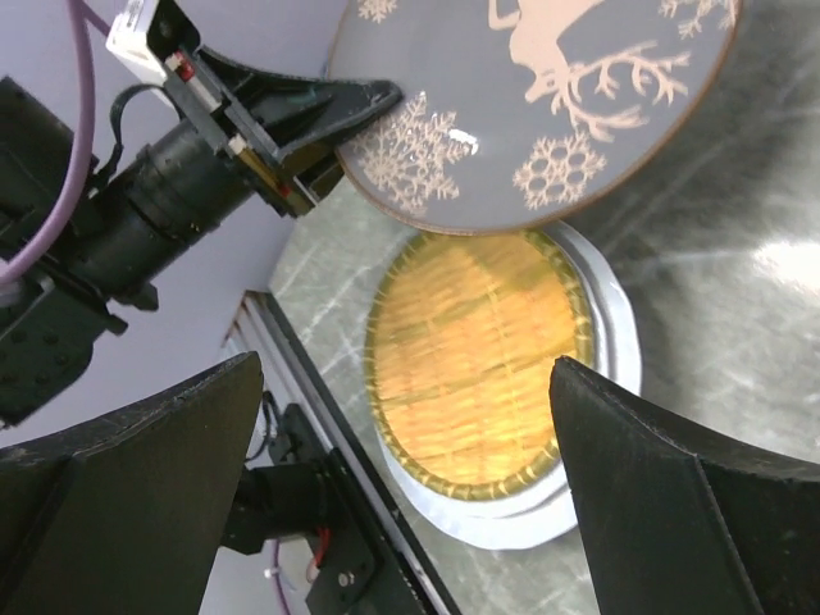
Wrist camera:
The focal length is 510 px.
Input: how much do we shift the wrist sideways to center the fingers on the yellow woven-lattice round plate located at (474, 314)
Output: 0.040 m to the right
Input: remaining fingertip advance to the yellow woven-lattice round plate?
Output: approx. 0.123 m
